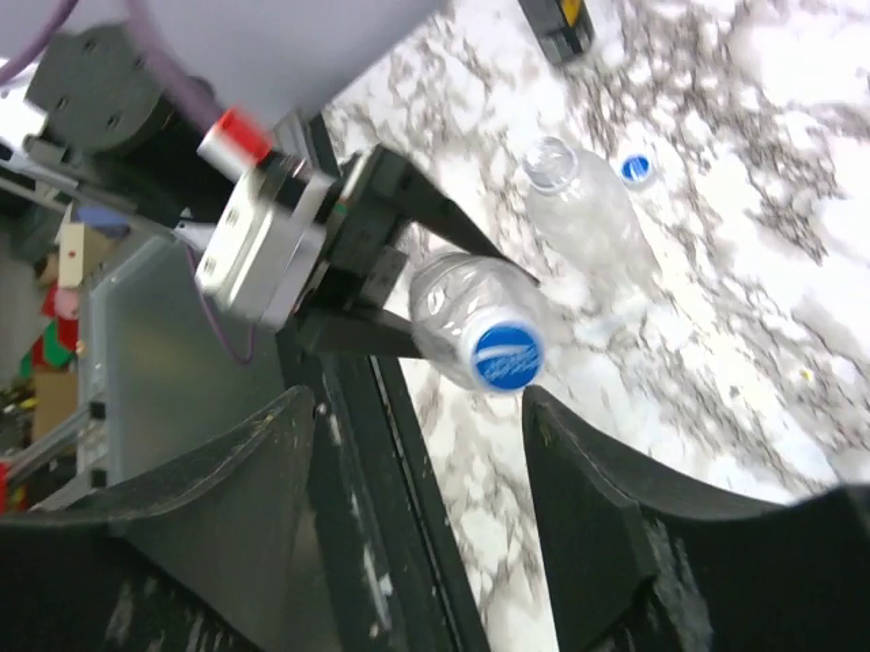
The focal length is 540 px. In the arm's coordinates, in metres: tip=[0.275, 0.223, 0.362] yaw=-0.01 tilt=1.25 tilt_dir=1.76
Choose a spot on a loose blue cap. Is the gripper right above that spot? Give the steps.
Loose blue cap: pixel (634, 167)
Where the gripper would land: (656, 467)
Offset right in the picture ≈ 0.019 m, ignoring height (the point only appears left of the landing spot because of the viewpoint)
Offset up in the picture ≈ 0.268 m
Picture right, in the arm's axes = (cos(yaw), sin(yaw)) = (cos(-0.01), sin(-0.01)) = (1.000, -0.010)
Picture up, in the arm's axes = (-sin(yaw), cos(yaw)) = (0.010, 1.000)
Move = offset right × picture right + offset up × picture up = 0.019 × (1.000, -0.010) + 0.268 × (0.010, 1.000) = (0.022, 0.268) m
New position = tip + move = (0.275, 0.223) + (0.022, 0.268) = (0.297, 0.491) m
Length of the move = √(0.022² + 0.268²) = 0.269 m
Lined up (within 0.02 m)? 0.269 ≥ 0.02, so no
